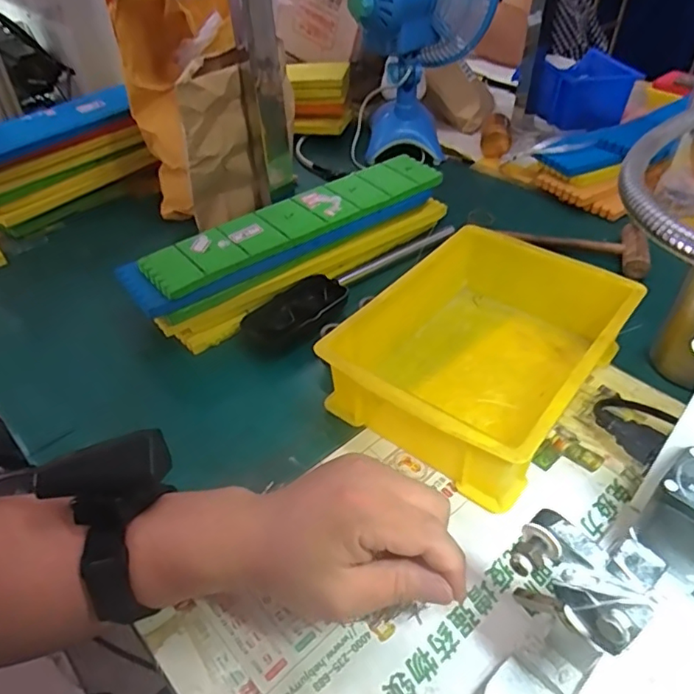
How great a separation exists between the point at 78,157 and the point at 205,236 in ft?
0.888

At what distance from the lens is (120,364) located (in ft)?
1.714

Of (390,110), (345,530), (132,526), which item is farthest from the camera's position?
(390,110)

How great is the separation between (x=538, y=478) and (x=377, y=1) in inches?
22.57

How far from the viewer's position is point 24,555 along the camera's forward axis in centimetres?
31.5

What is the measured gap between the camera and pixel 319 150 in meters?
0.840

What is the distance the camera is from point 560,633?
0.984 feet

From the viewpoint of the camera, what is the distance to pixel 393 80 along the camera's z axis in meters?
0.761

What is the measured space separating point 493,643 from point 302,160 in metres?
0.673

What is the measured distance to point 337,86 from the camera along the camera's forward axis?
33.02 inches

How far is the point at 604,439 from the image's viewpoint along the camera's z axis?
45.1 centimetres

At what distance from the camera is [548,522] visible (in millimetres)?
256

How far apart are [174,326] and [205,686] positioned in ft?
0.970

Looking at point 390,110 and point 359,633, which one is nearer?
point 359,633

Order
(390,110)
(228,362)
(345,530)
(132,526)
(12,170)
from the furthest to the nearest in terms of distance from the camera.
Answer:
(390,110)
(12,170)
(228,362)
(132,526)
(345,530)

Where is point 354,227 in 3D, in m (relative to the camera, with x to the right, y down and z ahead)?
(0.008, -0.127, 0.590)

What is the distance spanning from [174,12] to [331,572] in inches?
23.43

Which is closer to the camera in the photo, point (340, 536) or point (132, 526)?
point (340, 536)

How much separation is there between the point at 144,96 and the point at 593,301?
0.536 m

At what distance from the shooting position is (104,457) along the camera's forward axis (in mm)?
323

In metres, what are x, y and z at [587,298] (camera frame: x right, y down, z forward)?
(0.219, -0.044, 0.508)

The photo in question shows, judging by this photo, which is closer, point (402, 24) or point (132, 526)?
point (132, 526)

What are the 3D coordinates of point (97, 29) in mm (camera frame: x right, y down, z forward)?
(-401, -511, 898)
